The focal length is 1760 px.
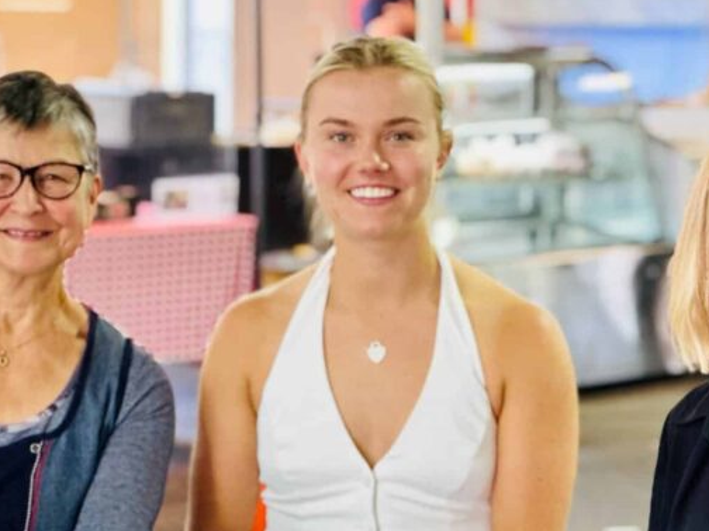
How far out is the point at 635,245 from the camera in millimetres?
7768

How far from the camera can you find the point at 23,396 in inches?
102

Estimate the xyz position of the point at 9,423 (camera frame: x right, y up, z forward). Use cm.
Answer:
(-51, -23, 257)

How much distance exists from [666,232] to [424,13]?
5.25 ft

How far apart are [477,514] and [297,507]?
0.28 metres

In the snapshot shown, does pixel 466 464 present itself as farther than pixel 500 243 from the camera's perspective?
No

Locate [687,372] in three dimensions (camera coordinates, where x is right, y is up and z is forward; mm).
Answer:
(1533, -496, 8055)

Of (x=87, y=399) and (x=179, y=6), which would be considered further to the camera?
(x=179, y=6)

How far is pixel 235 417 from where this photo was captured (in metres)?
2.75

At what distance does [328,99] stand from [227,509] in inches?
26.2

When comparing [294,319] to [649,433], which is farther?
[649,433]

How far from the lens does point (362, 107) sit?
2.71 meters

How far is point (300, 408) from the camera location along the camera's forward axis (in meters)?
2.71

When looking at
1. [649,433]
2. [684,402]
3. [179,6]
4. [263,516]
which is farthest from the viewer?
[179,6]

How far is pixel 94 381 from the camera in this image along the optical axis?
8.57 feet

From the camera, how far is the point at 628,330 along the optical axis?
7.72 meters

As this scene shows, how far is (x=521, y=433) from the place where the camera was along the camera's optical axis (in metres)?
2.67

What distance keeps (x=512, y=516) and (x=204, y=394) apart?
521mm

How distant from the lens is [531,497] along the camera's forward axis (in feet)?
8.72

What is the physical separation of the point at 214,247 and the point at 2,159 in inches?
167

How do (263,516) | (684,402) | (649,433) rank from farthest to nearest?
(649,433) > (263,516) > (684,402)

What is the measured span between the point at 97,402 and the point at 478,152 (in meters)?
4.77

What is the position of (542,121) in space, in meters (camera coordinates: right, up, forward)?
(0.79, 0.61, 7.38)
